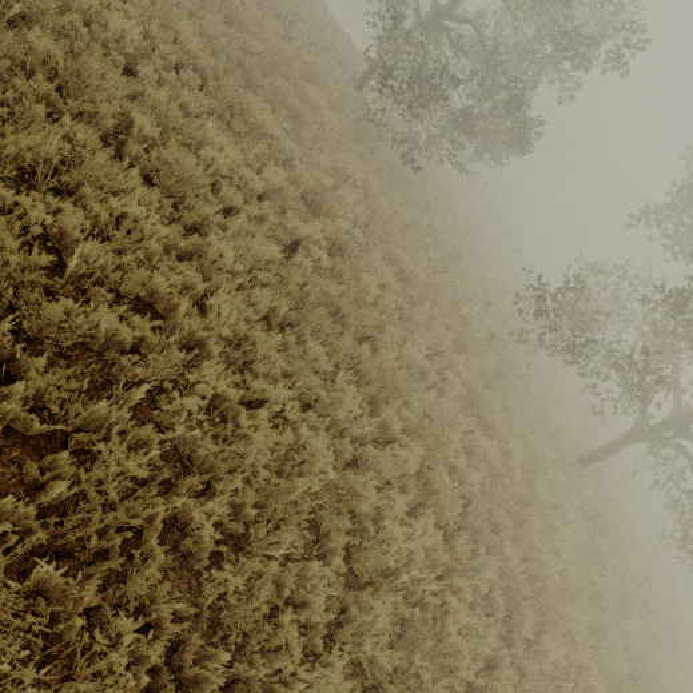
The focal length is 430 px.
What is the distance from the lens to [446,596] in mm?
5596

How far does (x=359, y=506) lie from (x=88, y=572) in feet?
8.79

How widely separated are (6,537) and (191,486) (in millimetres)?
1379

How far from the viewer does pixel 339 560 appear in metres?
4.67

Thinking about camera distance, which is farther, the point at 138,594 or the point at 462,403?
the point at 462,403

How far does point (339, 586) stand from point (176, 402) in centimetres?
247

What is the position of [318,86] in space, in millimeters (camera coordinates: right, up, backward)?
(-803, 7730, -12407)

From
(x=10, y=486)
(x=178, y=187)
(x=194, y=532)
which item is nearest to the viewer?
(x=10, y=486)

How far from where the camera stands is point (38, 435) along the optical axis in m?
3.29

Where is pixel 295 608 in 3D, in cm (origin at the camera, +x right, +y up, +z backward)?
(-47, -246, -415)

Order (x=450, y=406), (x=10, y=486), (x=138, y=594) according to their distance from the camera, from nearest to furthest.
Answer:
(x=10, y=486), (x=138, y=594), (x=450, y=406)

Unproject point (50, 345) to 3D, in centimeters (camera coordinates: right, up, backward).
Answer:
(-241, 2, -359)

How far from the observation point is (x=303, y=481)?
13.6 ft

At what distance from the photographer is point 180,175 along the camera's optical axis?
17.5 ft

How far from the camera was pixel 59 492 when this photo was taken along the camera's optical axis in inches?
118

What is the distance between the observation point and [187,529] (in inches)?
149

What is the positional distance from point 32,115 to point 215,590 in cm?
466

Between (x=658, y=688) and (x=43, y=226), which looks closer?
(x=43, y=226)

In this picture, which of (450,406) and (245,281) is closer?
(245,281)

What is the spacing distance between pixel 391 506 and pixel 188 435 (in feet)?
10.2

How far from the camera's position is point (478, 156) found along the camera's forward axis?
1840 cm

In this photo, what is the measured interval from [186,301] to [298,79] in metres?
9.64
